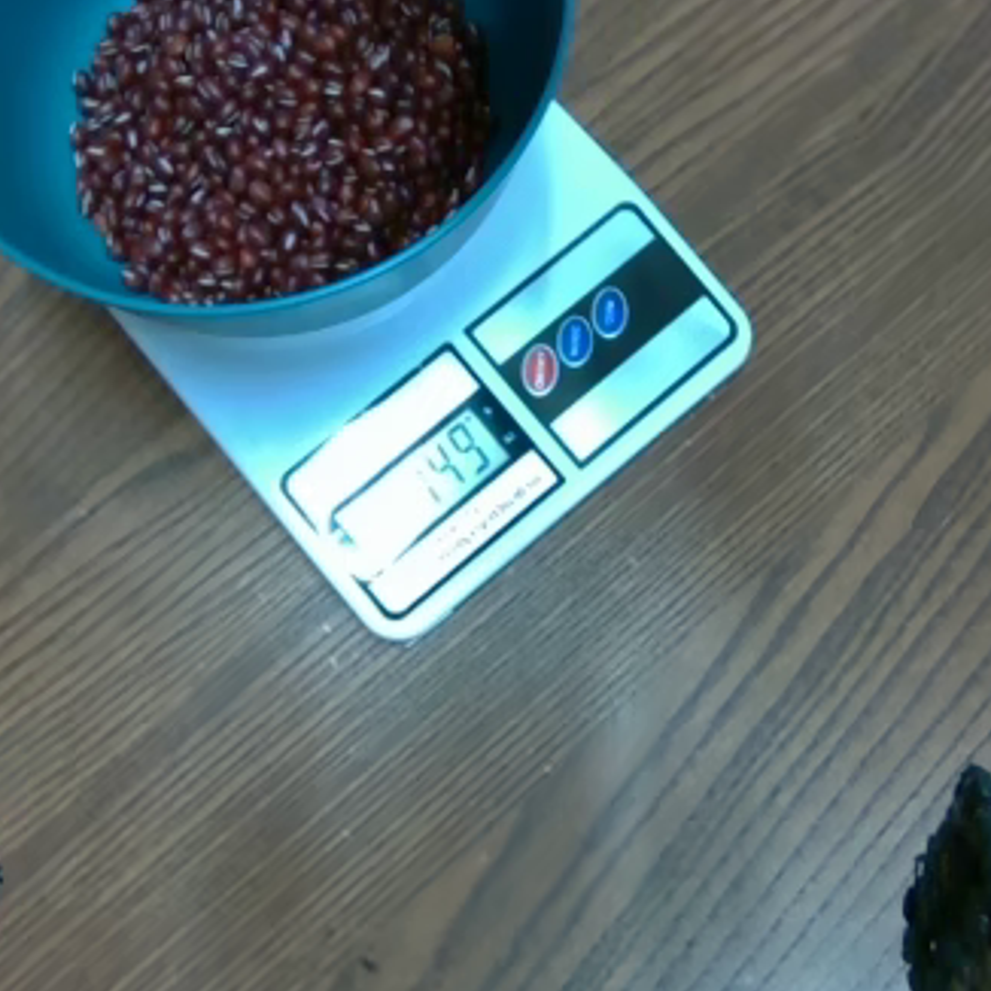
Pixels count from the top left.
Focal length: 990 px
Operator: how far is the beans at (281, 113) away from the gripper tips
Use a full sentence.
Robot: Measured at the fingertips, my distance to the beans at (281, 113) is 23.2 cm.
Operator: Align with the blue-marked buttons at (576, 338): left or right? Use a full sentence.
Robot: With respect to the fingers, the blue-marked buttons at (576, 338) are located on the right.
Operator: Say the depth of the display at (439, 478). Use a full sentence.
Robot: The display at (439, 478) appears at a camera distance of 29.8 cm.
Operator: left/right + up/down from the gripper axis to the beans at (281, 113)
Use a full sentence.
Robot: The in-plane displacement from the gripper axis to the beans at (281, 113) amounts to 5.2 cm to the left and 4.7 cm up.
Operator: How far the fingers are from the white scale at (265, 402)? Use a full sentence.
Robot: The gap from the gripper tips to the white scale at (265, 402) is around 22.2 cm.
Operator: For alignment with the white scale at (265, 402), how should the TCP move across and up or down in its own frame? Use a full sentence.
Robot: The sideways and vertical offset from the gripper's axis to the white scale at (265, 402) is 6.1 cm to the left and 3.4 cm down.
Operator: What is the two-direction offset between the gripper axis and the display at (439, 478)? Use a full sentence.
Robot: The in-plane displacement from the gripper axis to the display at (439, 478) amounts to 0.8 cm to the left and 5.5 cm down.
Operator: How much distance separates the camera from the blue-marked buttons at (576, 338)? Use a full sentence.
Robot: The distance between the lens and the blue-marked buttons at (576, 338) is 30.5 cm.
